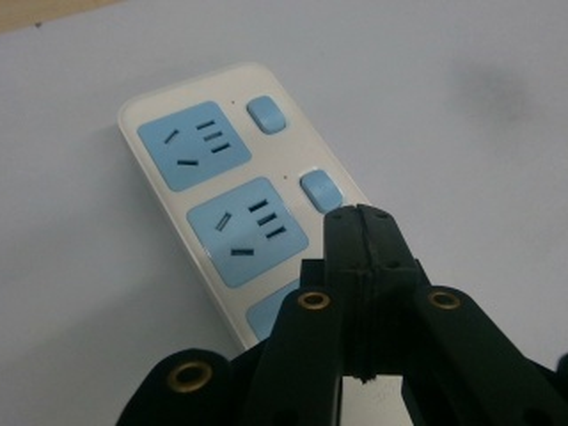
Q1. Checking: how far is the surface at (x=52, y=274) from my camera right now?
A1. ~15.9 cm

Q2. farther from camera: the surface at (x=487, y=169) or the surface at (x=212, y=311)?
A2. The surface at (x=487, y=169)

Q3. What is the depth separation between the surface at (x=304, y=323) and the surface at (x=84, y=309), the farther of the two?
A3. ~9.0 cm

Q4. What is the depth value of the surface at (x=128, y=112)?
A4. ~15.9 cm

Q5. Tell me the distance between the camera and the surface at (x=36, y=331).
A5. ~15.1 cm

Q6. Between the surface at (x=128, y=112) and the surface at (x=304, y=323), how far is it?
A6. ~12.8 cm

Q7. need distance the surface at (x=36, y=331) to the surface at (x=487, y=169)
A7. ~22.2 cm

